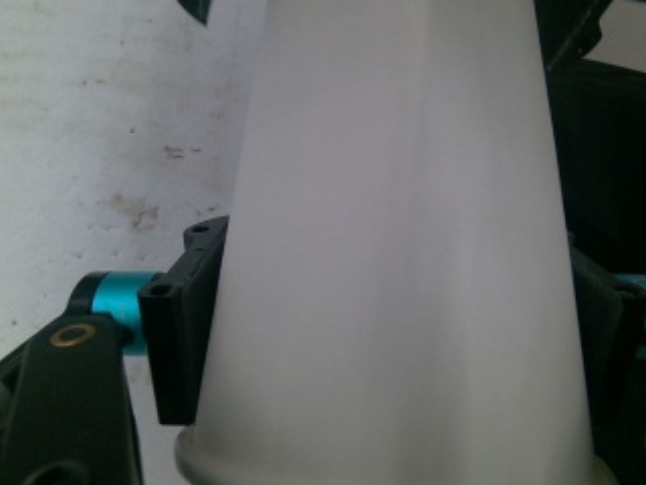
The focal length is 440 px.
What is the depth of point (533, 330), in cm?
6.8
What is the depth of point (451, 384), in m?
0.07
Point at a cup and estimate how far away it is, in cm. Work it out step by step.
Pixel: (390, 203)
Opposite edges: (227, 242), (566, 242)
Size in pixels = 566 − 227 = 339 px
Physical size ≈ 5.8 cm
Depth = focal length × physical size / size in pixels = 440 × 5.8 / 339 = 7.5 cm
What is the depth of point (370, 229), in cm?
7.0
